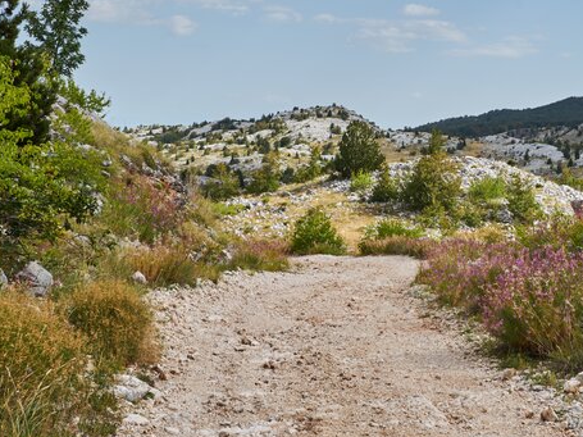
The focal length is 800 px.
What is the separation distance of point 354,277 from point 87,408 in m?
12.6

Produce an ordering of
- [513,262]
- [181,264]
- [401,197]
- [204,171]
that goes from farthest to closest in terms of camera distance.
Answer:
1. [204,171]
2. [401,197]
3. [181,264]
4. [513,262]

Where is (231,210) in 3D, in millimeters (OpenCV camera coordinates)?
(-2644, -359, 35833)

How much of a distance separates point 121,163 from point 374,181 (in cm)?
2106

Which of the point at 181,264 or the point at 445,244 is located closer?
the point at 181,264

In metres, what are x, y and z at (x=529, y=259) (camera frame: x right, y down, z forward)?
(3.87, 0.67, 12.79)

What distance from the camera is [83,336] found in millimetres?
9217

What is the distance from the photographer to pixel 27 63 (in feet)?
57.6

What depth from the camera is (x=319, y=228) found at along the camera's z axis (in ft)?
91.5

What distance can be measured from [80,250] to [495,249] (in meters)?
8.56

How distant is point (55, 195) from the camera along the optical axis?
13171 millimetres

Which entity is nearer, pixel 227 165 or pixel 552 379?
pixel 552 379

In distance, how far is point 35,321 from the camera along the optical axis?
8480 mm

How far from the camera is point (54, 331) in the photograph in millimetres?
8479

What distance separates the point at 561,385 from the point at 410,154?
63659mm

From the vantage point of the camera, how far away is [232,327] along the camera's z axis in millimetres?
13078

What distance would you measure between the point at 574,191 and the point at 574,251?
32.0 m

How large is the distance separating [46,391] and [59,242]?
8201 millimetres

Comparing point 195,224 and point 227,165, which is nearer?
point 195,224

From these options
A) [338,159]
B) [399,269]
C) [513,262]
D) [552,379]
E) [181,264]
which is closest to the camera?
[552,379]

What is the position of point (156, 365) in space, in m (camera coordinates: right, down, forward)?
(-1.63, 1.79, 9.99)

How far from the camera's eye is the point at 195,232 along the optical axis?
70.4 feet

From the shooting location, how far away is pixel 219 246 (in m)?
20.9
